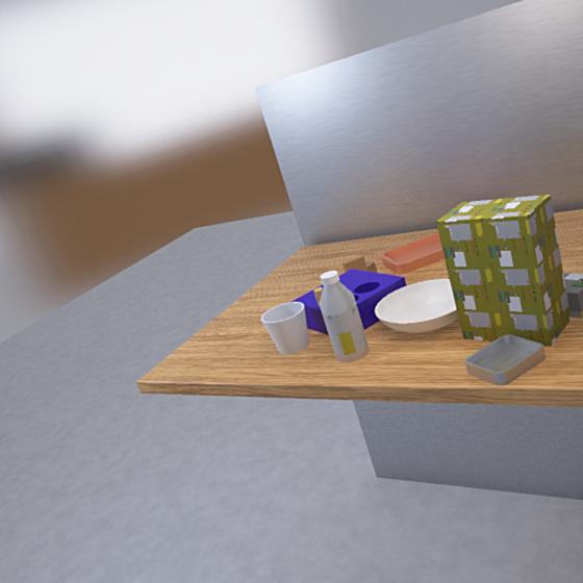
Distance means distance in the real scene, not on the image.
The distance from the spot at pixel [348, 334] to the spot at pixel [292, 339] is 14 cm.
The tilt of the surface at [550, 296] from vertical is 0°.
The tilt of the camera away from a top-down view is 71°.
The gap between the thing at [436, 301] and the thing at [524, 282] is 1 cm.
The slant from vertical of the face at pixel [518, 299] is 0°.
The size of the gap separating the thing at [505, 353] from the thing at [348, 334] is 20 cm.
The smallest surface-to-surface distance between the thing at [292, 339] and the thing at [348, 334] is 7 cm.
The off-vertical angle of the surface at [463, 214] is 89°.
